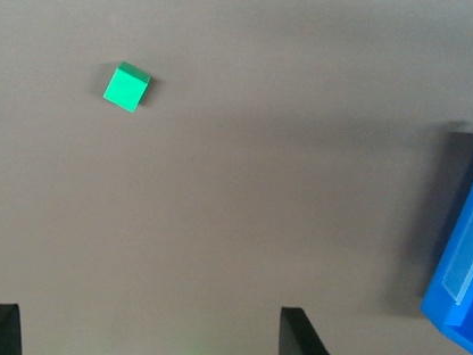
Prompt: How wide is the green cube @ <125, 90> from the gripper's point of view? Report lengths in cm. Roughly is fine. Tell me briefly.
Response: To fit around the green cube @ <125, 90>, the fingers should spread 4 cm.

